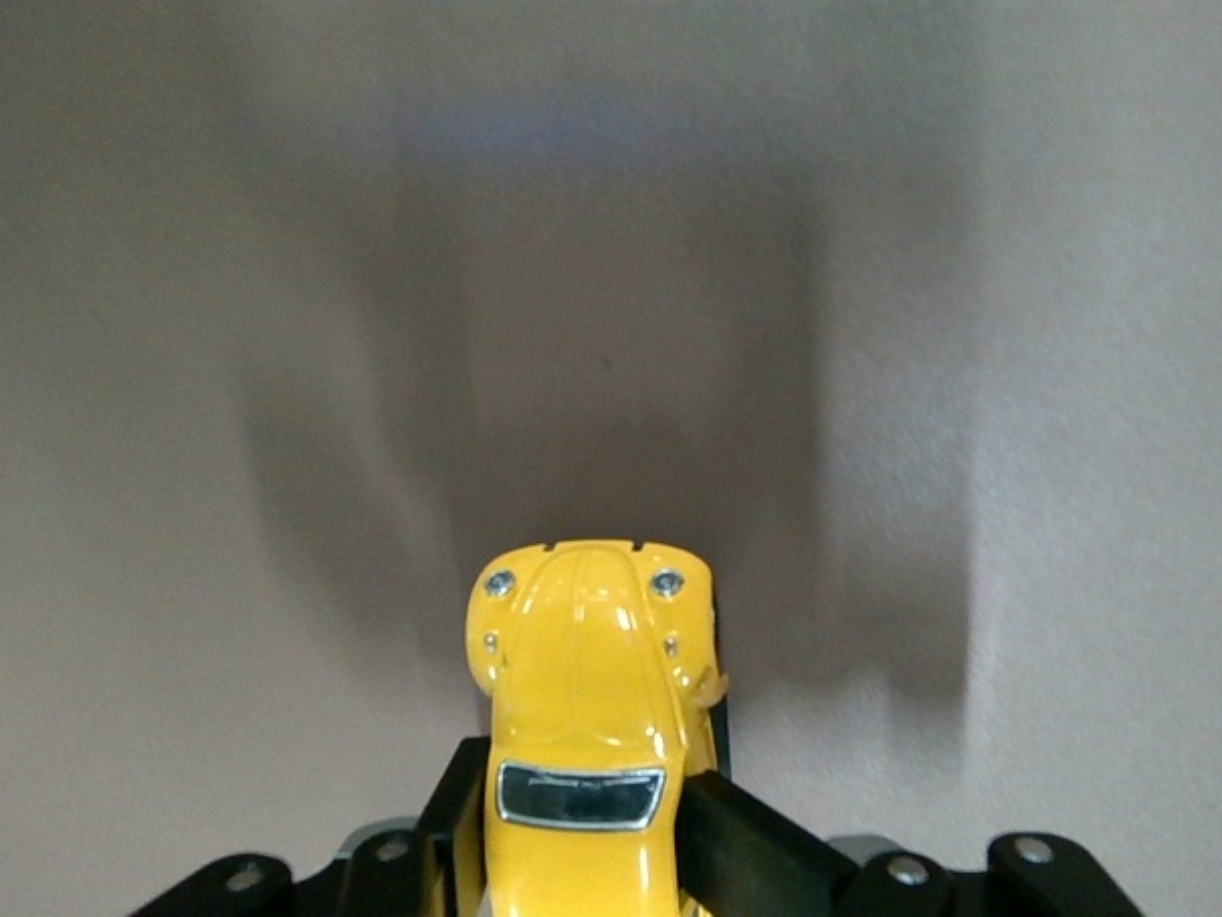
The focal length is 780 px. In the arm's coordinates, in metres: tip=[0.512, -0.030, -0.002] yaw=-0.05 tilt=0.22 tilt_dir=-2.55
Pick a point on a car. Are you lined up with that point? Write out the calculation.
Car: pixel (588, 669)
Going straight down, the gripper lands at: (599, 772)
Gap right in the image ≈ 0.004 m
Gap up in the image ≈ 0.035 m
Image right, in the arm's axes = (cos(yaw), sin(yaw)) = (cos(-0.05), sin(-0.05)) = (0.999, -0.050)
Image up, in the arm's axes = (-sin(yaw), cos(yaw)) = (0.050, 0.999)
Move = gap right × image right + gap up × image up = 0.004 × (0.999, -0.050) + 0.035 × (0.050, 0.999) = (0.006, 0.035) m
Target = tip + move = (0.512, -0.030) + (0.006, 0.035) = (0.518, 0.005) m
Distance to move = √(0.006² + 0.035²) = 0.036 m
Lined up (within 0.02 m)? 0.036 ≥ 0.02, so no
